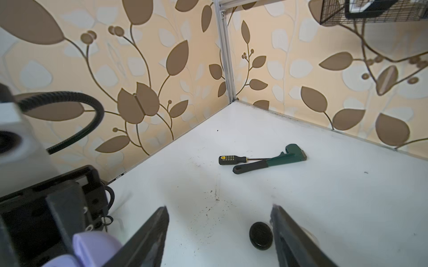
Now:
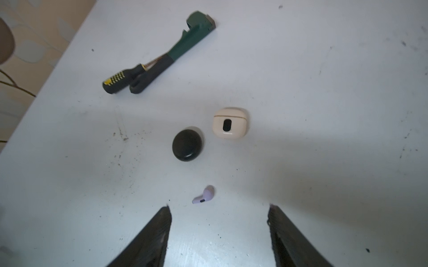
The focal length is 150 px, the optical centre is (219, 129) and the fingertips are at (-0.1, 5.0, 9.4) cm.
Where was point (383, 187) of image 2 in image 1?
out of view
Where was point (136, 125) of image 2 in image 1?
[227, 195]
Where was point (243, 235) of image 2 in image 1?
out of view
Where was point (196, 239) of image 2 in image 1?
out of view
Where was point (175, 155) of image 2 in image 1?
[249, 236]
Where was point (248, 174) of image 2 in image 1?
out of view
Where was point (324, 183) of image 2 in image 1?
out of view
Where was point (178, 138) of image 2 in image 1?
[257, 226]
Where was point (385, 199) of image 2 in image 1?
out of view
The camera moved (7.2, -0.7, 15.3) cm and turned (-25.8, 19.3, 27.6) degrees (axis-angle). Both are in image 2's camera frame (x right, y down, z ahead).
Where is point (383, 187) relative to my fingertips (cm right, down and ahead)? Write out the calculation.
Same point in image 1: out of view, so can't triangulate
Depth by eye ≈ 18.0 cm
Right of the camera ≈ 19.7 cm
Down from the camera ≈ 6.6 cm
Offset = (right, down, depth) − fingertips = (19.7, 6.6, 18.0) − (-0.1, 5.0, 9.4) = (19.8, 1.6, 8.6) cm
Is that point where the fingertips would close? no
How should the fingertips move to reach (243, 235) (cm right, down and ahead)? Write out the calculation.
Same point in image 1: out of view, so can't triangulate
Depth by eye ≈ 19.6 cm
Right of the camera ≈ 3.1 cm
Down from the camera ≈ 13.1 cm
Offset = (right, down, depth) − fingertips = (3.1, 13.1, 19.6) − (-0.1, 5.0, 9.4) = (3.2, 8.1, 10.2) cm
Is that point where the fingertips would close? no
